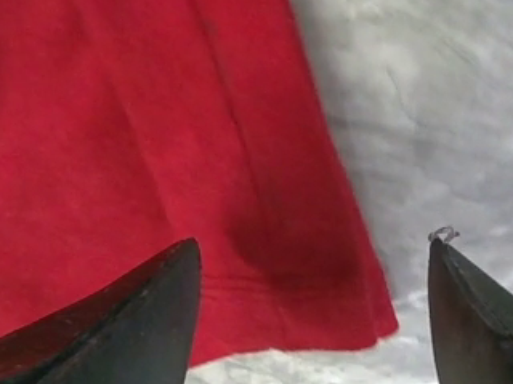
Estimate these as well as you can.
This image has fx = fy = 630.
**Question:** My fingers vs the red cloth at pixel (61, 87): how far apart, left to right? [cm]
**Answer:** 5.8 centimeters to the left

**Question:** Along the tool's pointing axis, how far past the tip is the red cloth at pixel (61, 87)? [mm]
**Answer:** approximately 27 millimeters

